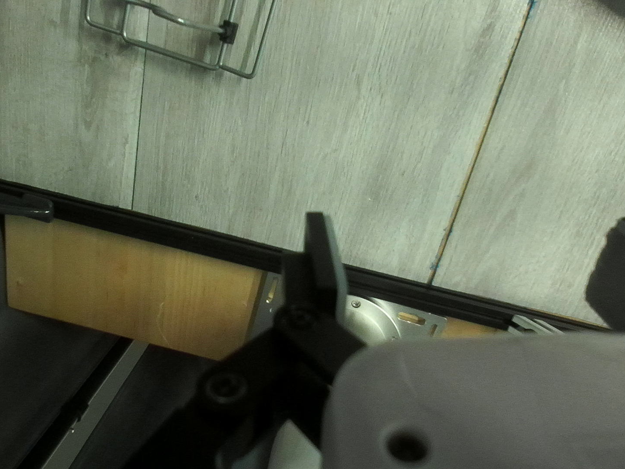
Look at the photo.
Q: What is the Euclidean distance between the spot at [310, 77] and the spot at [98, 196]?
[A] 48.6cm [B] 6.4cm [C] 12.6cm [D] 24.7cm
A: D
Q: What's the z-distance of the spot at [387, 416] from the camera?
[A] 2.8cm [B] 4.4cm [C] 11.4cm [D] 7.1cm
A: D
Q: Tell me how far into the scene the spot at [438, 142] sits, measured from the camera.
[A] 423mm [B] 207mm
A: A
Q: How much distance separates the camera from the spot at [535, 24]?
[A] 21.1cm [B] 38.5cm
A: B
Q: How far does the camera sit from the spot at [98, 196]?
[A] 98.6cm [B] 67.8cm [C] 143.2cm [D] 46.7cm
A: D
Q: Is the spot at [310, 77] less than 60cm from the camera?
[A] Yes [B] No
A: A
